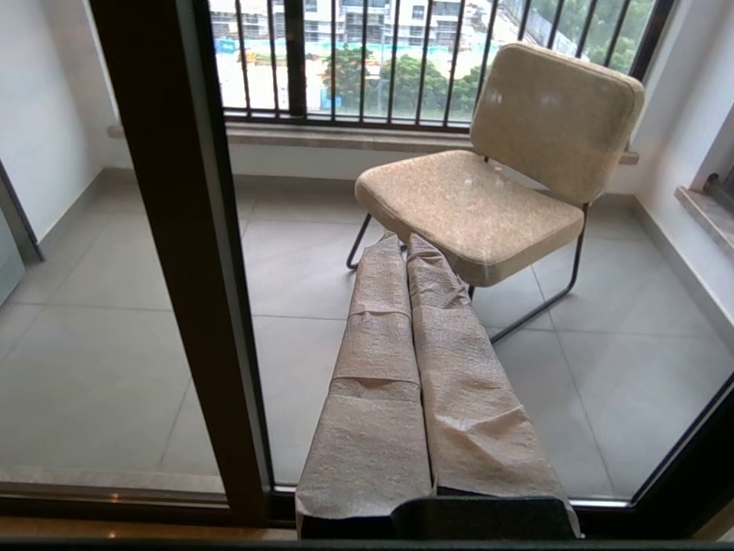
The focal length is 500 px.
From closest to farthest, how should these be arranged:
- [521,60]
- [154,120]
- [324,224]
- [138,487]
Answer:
[154,120]
[138,487]
[521,60]
[324,224]

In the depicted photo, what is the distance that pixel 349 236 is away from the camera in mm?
2073

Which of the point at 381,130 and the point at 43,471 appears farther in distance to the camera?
the point at 381,130

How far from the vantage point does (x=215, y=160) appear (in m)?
0.619

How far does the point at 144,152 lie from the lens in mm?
567

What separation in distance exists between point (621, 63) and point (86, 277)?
224.5 cm

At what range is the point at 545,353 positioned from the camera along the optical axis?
1.633 meters

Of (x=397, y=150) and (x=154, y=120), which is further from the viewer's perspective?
(x=397, y=150)

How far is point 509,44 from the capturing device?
166.5cm

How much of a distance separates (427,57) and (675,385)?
151.9cm

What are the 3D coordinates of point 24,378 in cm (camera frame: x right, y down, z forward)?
(-102.9, 30.9, 148.4)

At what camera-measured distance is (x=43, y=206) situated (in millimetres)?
1870

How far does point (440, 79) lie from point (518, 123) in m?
0.553

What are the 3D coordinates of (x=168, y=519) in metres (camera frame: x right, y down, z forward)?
(-0.468, 0.577, 1.165)

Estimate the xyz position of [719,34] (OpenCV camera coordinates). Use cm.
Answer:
(125.2, -85.8, 178.1)

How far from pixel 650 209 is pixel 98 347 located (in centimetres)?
220.4

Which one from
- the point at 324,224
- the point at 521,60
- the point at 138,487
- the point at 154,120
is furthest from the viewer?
the point at 324,224

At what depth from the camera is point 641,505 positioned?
109.9 centimetres

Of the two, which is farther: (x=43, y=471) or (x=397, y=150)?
(x=397, y=150)

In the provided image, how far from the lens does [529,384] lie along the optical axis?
1.542 m

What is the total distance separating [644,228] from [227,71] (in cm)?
189.2

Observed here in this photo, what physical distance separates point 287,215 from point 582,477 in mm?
1476

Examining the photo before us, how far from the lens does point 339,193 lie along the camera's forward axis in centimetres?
229.4
